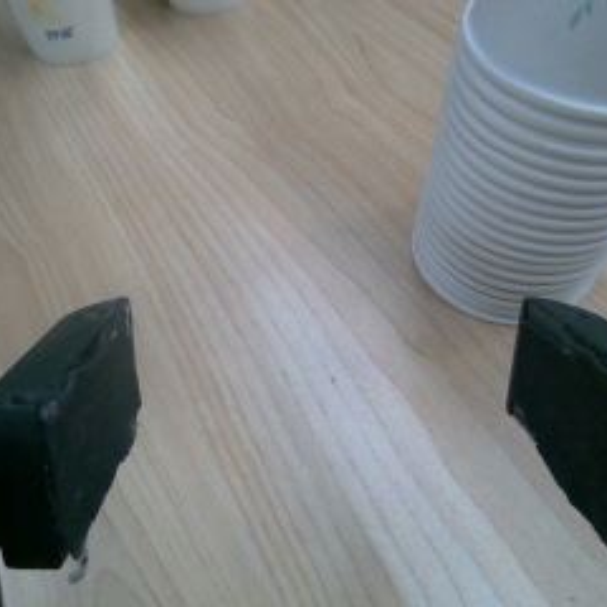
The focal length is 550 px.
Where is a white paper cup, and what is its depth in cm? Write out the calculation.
Position in the image: (69, 31)
Opposite edges: (21, 31), (117, 31)
Size in pixels = 117 - 21 = 96 px
True size: about 5.3 cm
Distance from the camera = focal length * true size / size in pixels = 550 * 5.3 / 96 = 30.4 cm
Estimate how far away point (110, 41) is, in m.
0.322
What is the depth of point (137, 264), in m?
0.233
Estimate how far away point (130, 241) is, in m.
0.240
